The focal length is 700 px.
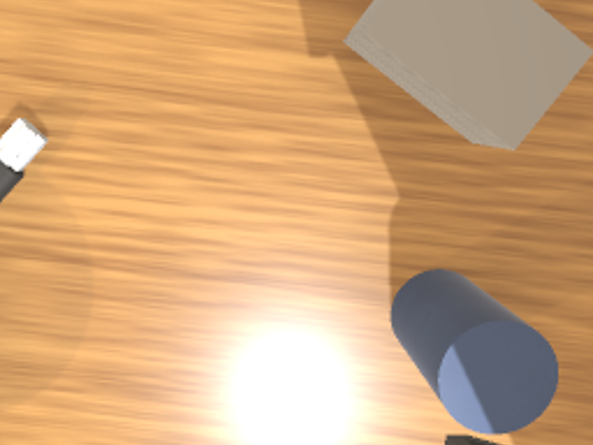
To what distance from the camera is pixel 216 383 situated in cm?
26.9

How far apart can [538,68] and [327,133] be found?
2.89 inches

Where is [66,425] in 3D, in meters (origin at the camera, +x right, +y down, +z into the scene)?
(-0.090, 0.079, 0.267)

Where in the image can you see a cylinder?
(473, 353)

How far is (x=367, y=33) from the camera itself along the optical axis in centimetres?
21.3

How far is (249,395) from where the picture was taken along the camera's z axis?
0.27 metres

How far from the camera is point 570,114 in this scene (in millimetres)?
264

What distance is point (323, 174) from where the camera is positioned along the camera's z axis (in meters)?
0.26

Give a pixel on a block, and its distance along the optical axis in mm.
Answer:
(469, 42), 217 mm

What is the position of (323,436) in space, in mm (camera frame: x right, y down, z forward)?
(10, 85, 277)

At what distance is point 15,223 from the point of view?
0.25 meters

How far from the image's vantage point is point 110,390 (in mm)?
266

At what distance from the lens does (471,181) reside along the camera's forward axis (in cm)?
26.5
